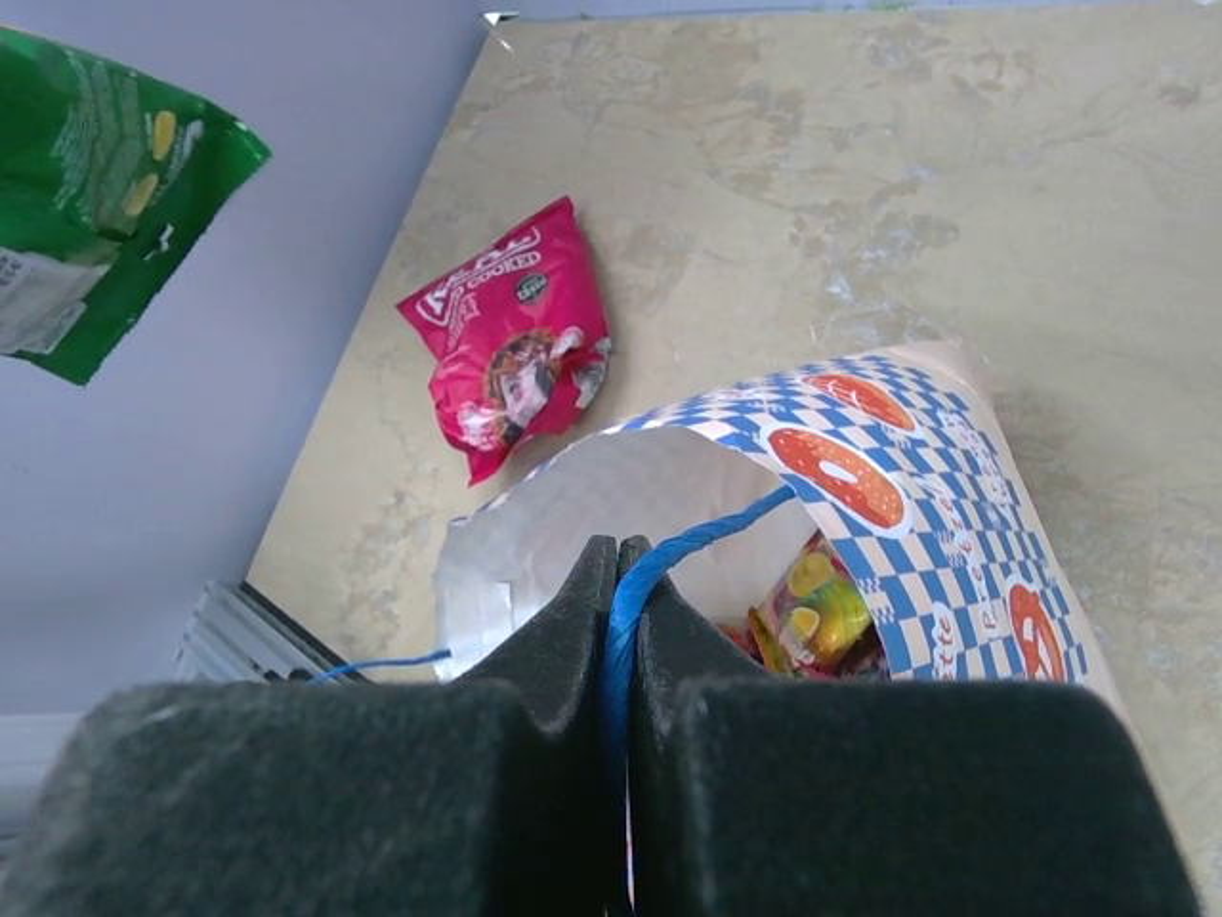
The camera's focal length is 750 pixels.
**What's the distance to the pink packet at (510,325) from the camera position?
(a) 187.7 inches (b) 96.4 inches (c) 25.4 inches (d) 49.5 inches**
(c)

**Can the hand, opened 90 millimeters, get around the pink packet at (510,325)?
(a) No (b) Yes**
(a)

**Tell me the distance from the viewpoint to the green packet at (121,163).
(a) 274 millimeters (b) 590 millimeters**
(a)

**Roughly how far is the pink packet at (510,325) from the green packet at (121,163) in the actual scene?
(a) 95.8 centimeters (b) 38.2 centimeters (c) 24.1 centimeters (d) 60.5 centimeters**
(b)

